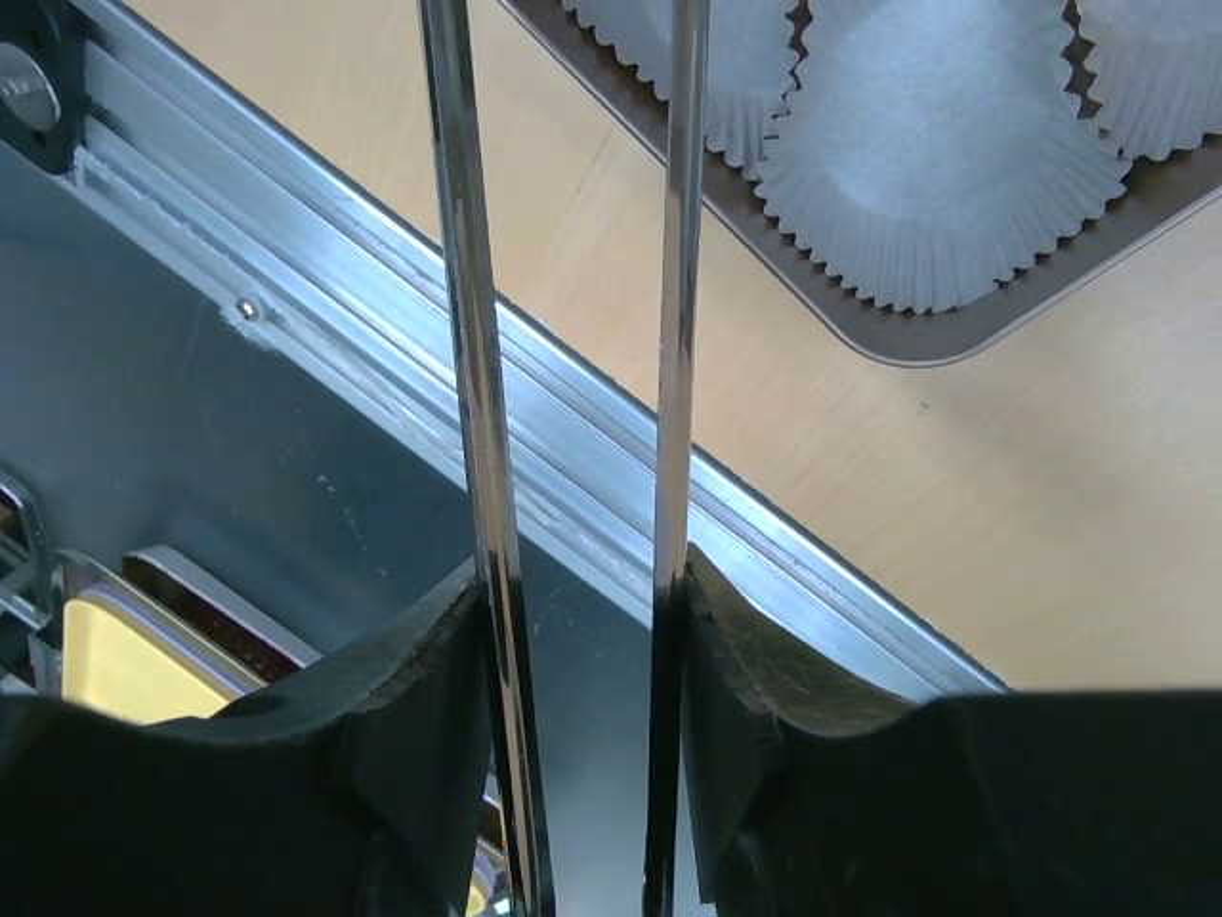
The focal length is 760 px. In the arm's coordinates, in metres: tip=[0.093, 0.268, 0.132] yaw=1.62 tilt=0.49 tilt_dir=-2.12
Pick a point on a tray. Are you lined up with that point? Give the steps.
Tray: at (1173, 190)
Spot straight below the gripper: (739, 344)
Error right in the picture ≈ 0.087 m
Error up in the picture ≈ 0.062 m
Picture right, in the arm's axes = (cos(yaw), sin(yaw)) = (cos(1.62), sin(1.62)) = (-0.049, 0.999)
Picture up, in the arm's axes = (-sin(yaw), cos(yaw)) = (-0.999, -0.049)
Move = error right × picture right + error up × picture up = 0.087 × (-0.049, 0.999) + 0.062 × (-0.999, -0.049) = (-0.066, 0.084) m
Target = tip + move = (0.093, 0.268) + (-0.066, 0.084) = (0.027, 0.352) m
Distance to move = √((-0.066)² + 0.084²) = 0.107 m
Lined up (within 0.02 m)? 0.107 ≥ 0.02, so no
